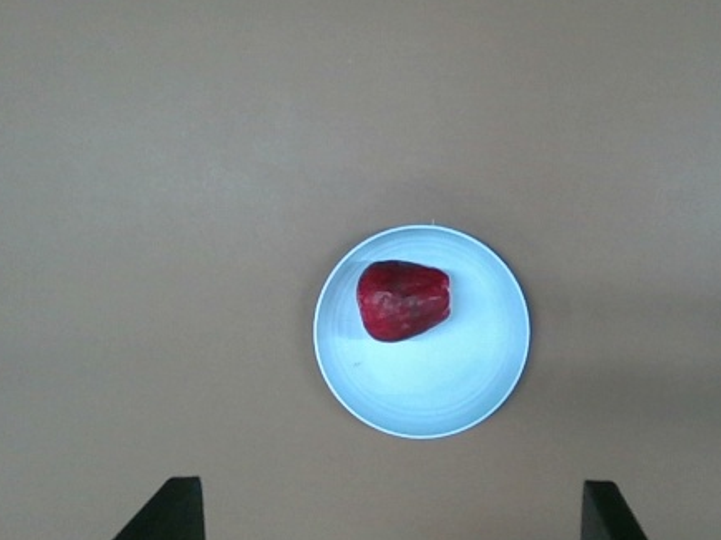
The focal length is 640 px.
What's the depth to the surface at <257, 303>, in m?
Somewhere near 0.63 metres.
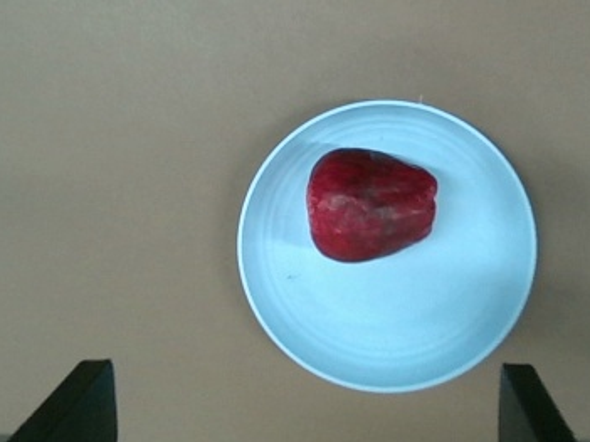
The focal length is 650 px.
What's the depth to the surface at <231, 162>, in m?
Somewhere near 0.46 metres.
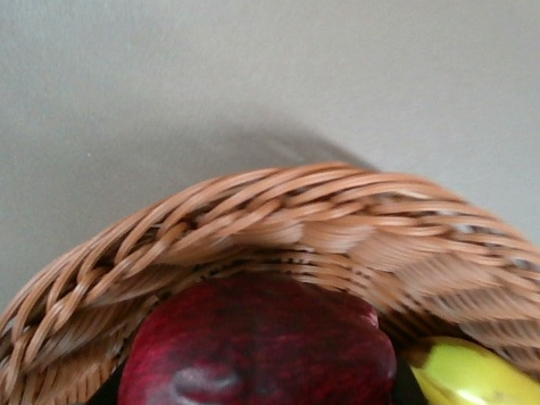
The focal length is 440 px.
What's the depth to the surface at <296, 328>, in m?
Somewhere near 0.12 metres.
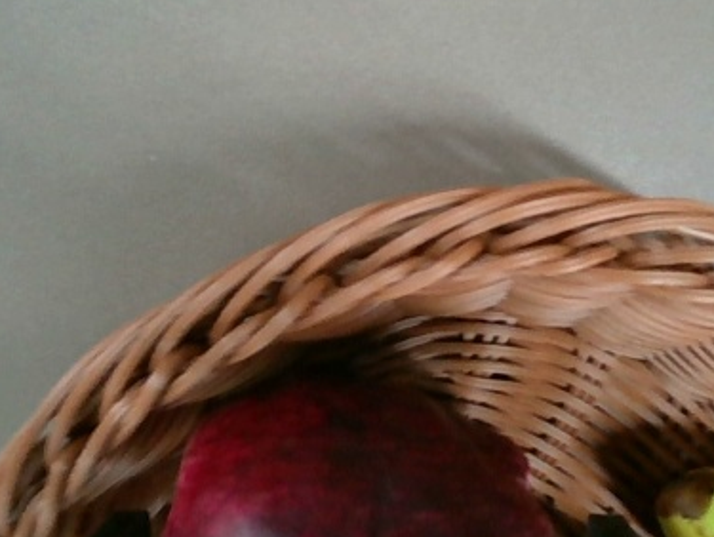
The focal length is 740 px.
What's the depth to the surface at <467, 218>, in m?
Somewhere near 0.13 metres.
